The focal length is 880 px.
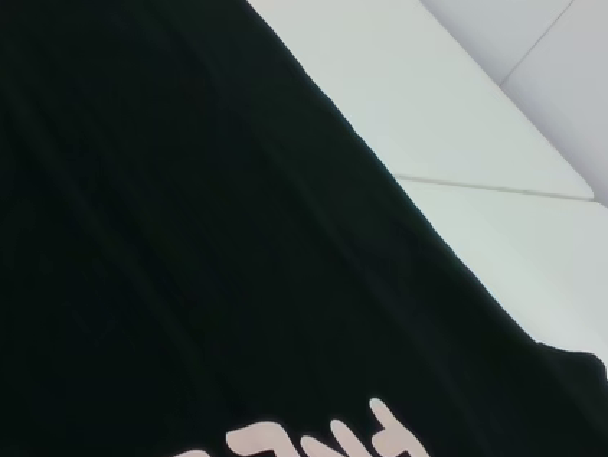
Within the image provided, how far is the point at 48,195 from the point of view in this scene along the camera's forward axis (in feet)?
1.20

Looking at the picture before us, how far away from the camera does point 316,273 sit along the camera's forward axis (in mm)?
451

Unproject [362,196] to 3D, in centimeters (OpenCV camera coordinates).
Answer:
(3.6, -2.0, 54.6)

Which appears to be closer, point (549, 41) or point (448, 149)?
point (448, 149)

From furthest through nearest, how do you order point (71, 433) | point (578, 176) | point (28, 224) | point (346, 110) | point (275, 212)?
point (578, 176) → point (346, 110) → point (275, 212) → point (28, 224) → point (71, 433)

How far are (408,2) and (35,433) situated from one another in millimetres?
820

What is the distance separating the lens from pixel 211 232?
16.49 inches

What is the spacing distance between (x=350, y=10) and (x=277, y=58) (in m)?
0.24

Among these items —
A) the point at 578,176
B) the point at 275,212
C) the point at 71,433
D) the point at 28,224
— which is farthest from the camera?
the point at 578,176

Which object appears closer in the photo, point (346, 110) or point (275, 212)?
point (275, 212)

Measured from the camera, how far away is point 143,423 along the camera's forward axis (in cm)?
30.8

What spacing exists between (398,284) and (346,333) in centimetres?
7.6

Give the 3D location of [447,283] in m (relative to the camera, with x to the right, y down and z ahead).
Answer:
(0.086, 0.033, 0.521)

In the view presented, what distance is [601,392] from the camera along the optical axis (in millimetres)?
546

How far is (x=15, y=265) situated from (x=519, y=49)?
771 millimetres

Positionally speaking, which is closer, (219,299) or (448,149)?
(219,299)

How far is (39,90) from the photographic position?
418mm

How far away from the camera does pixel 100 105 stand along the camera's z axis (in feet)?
1.45

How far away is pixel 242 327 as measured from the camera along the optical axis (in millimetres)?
380

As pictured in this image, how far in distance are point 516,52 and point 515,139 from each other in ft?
0.54

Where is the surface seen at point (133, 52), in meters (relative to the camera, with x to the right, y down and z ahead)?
(-0.096, -0.099, 0.502)

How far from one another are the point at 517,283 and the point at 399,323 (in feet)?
0.59

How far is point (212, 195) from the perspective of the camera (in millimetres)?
444
